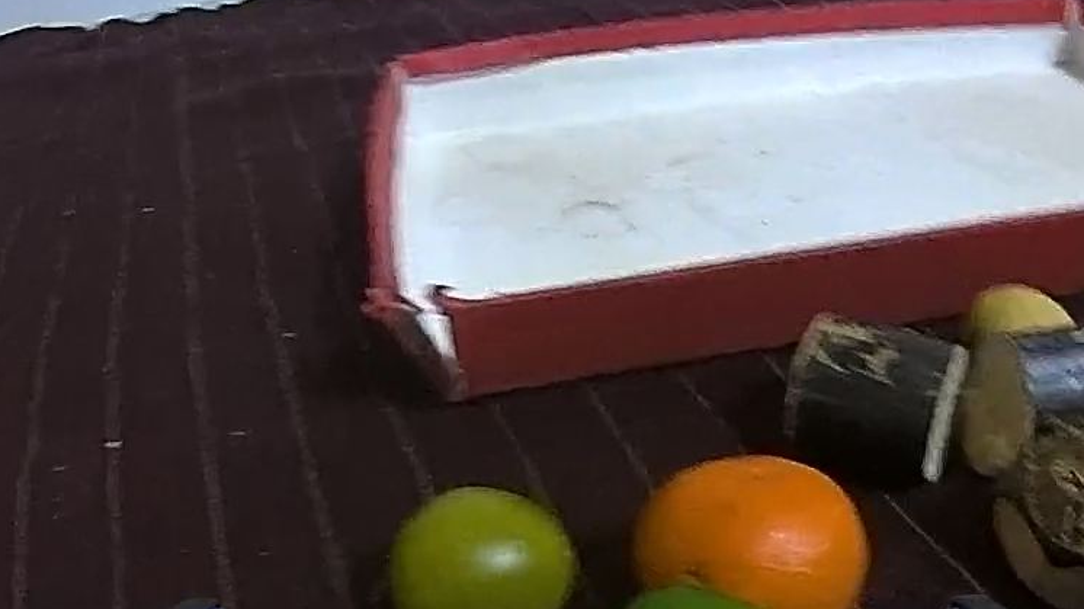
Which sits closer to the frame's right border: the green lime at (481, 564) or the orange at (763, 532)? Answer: the orange
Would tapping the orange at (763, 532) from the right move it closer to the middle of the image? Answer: yes
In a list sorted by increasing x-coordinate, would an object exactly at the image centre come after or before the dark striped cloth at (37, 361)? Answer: after
